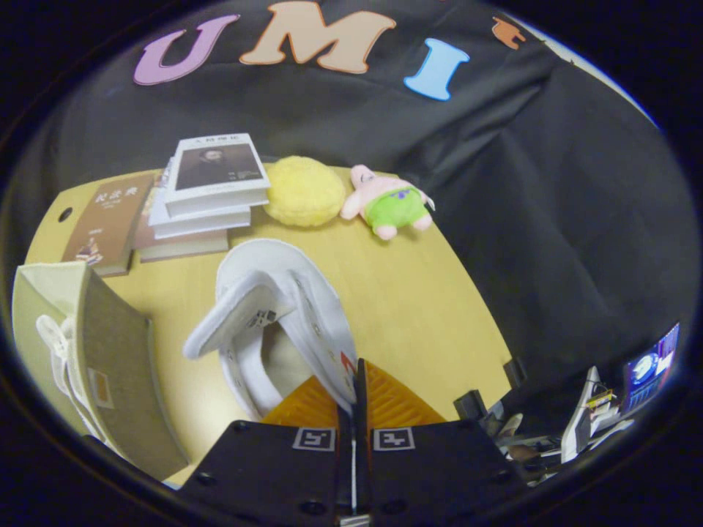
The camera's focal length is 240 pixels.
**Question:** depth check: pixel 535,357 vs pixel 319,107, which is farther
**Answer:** pixel 535,357

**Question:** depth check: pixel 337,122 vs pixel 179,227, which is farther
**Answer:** pixel 337,122

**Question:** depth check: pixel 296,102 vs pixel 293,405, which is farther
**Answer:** pixel 296,102

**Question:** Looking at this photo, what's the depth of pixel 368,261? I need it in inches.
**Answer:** around 18.6 inches

